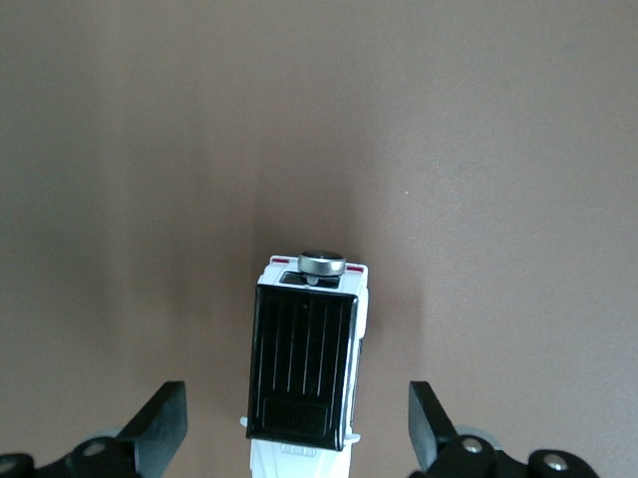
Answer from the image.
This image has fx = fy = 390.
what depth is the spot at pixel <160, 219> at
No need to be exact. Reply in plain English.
From the lens, the spot at pixel <160, 219> is about 0.21 m away.

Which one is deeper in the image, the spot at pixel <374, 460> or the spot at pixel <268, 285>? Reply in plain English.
For the spot at pixel <268, 285> versus the spot at pixel <374, 460>, the deeper object is the spot at pixel <374, 460>.

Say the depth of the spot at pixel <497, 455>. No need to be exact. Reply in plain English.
The spot at pixel <497, 455> sits 0.10 m from the camera.

